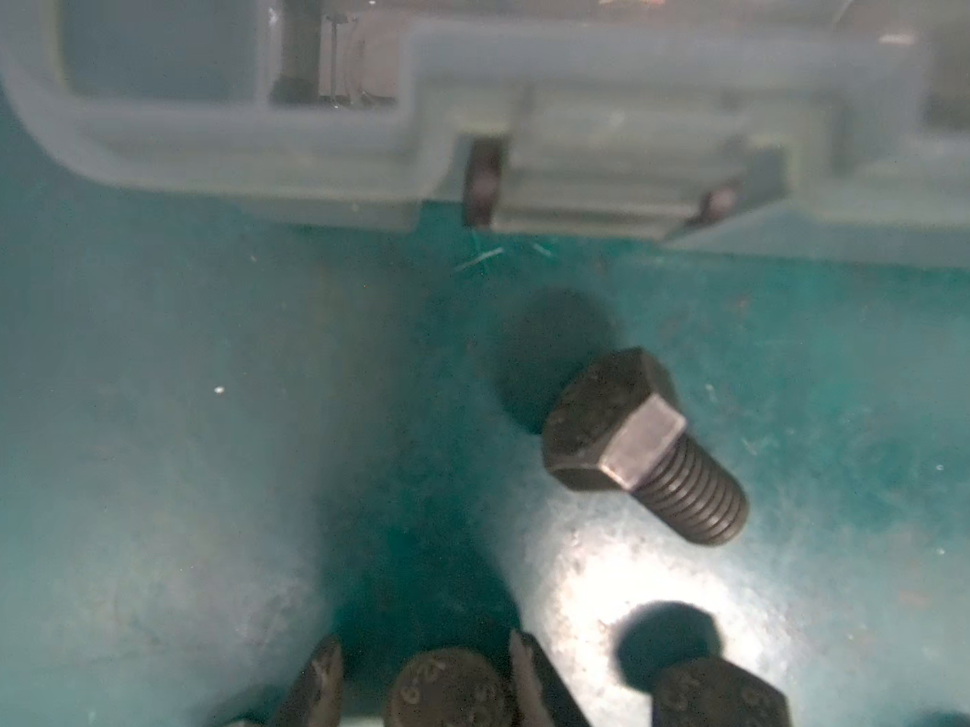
Looking at this frame, how far are the fingertips from the black bolt? Roughly is fine.
Answer: 9 mm
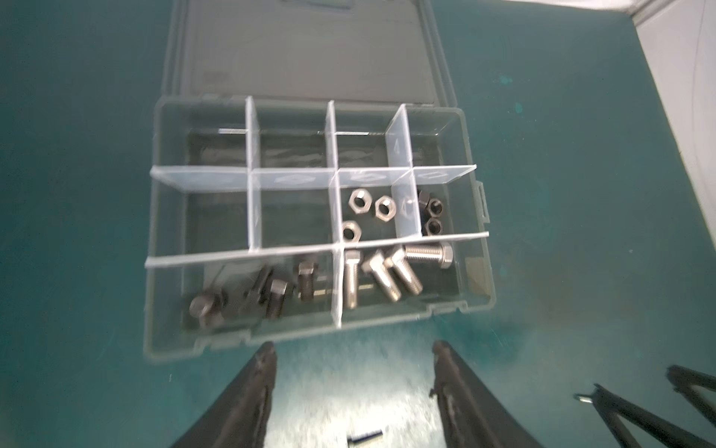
Looking at this frame, how far are the fingertips from the black bolts located at (x=277, y=299)?
(a) 39 mm
(b) 77 mm
(c) 154 mm
Answer: c
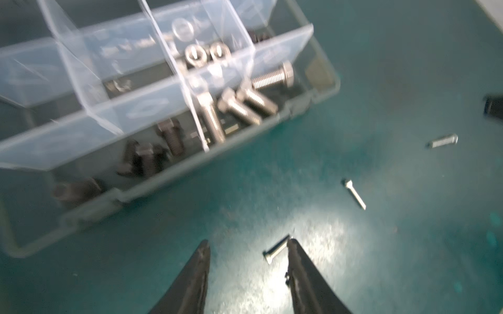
Looking at this frame, how far are the fingertips from the thin screw?
(a) 427 mm
(b) 864 mm
(c) 105 mm
(d) 211 mm
Answer: c
